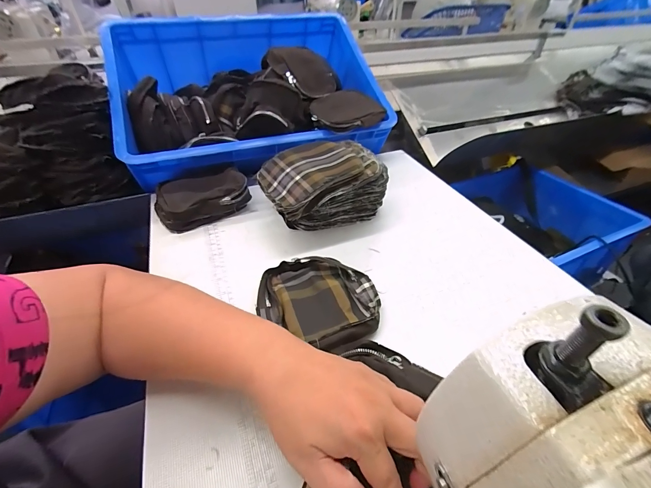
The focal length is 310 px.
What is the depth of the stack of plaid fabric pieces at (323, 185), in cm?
49.5
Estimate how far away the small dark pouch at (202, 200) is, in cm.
53.0
